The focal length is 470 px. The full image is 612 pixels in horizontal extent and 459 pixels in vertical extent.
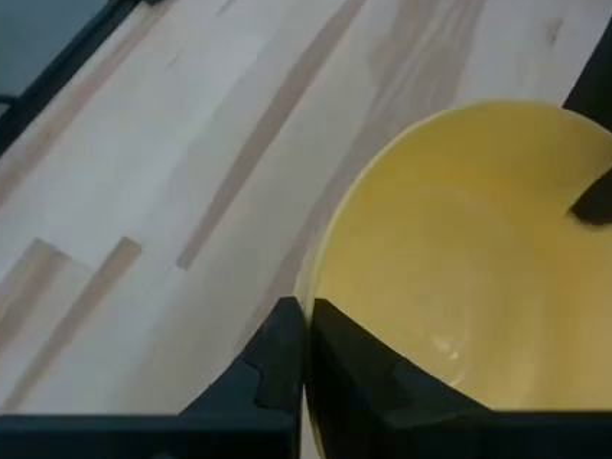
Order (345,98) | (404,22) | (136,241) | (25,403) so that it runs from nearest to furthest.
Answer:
(25,403) < (136,241) < (345,98) < (404,22)

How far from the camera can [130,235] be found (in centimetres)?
26.3

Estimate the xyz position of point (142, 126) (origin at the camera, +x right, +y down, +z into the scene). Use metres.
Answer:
(-0.105, -0.066, 0.292)

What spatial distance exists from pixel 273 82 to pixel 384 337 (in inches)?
8.64

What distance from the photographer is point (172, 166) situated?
0.929 ft

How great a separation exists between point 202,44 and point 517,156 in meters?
0.249

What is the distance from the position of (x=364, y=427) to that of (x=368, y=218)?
0.266ft

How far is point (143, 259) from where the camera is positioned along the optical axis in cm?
25.8

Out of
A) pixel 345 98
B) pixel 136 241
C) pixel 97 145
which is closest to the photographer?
pixel 136 241

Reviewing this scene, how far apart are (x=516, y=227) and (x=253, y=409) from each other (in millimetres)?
125

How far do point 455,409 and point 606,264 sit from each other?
11.5cm

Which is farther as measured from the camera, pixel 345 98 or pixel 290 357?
pixel 345 98

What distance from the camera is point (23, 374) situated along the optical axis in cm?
22.7

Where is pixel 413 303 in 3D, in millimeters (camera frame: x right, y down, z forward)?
(33, 23, 150)

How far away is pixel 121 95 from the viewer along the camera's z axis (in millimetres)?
300

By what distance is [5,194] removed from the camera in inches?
10.42

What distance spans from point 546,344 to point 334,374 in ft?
0.358

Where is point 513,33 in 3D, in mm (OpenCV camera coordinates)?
(147, -140, 353)

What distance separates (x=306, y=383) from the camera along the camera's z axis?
0.092 metres

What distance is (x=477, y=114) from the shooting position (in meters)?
0.131

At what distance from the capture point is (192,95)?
305 millimetres

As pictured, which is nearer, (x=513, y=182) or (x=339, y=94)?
(x=513, y=182)

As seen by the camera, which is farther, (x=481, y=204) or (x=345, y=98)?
(x=345, y=98)
